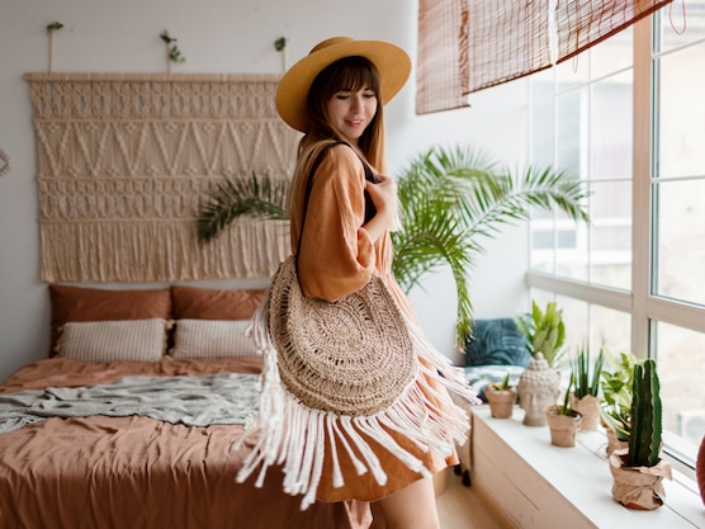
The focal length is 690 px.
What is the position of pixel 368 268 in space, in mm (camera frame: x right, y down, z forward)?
(37, 9, 1621)

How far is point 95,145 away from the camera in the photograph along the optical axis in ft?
13.5

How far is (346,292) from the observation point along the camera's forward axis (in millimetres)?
1615

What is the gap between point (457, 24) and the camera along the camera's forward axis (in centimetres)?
354

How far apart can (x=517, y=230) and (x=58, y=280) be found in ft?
9.34

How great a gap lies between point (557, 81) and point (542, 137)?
397 millimetres

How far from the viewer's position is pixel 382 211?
1748 millimetres

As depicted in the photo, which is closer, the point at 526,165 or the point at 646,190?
the point at 646,190

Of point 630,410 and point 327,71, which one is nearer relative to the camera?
point 327,71

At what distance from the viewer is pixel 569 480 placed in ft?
8.04

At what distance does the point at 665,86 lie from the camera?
2.77m

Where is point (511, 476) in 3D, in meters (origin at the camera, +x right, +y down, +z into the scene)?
(0.66, 0.88, 2.86)

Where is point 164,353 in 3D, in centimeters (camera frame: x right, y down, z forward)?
(-105, 49, 386)

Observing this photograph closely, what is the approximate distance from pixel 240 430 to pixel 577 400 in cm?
142

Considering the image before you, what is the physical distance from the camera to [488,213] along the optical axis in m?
3.77

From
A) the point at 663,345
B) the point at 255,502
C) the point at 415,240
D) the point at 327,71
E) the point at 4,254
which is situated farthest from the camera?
the point at 4,254

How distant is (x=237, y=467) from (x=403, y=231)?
162cm

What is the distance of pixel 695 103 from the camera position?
8.51 feet

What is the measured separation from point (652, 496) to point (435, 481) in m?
1.25

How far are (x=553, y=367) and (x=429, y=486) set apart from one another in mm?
1586

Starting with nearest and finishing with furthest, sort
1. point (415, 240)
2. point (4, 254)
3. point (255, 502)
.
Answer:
point (255, 502), point (415, 240), point (4, 254)

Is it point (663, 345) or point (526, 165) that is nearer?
point (663, 345)

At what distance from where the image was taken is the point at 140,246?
418cm
